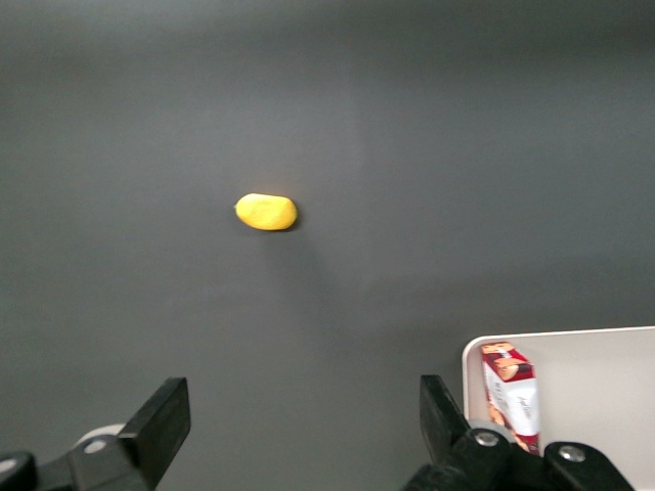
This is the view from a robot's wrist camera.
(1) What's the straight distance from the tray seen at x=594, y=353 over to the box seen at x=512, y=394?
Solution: Measured point to point, the tray seen at x=594, y=353 and the box seen at x=512, y=394 are 156 mm apart.
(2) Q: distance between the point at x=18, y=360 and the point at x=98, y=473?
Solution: The real-world distance between the point at x=18, y=360 and the point at x=98, y=473 is approximately 724 mm.
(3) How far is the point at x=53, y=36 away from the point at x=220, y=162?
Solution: The point at x=53, y=36 and the point at x=220, y=162 are 292 mm apart.
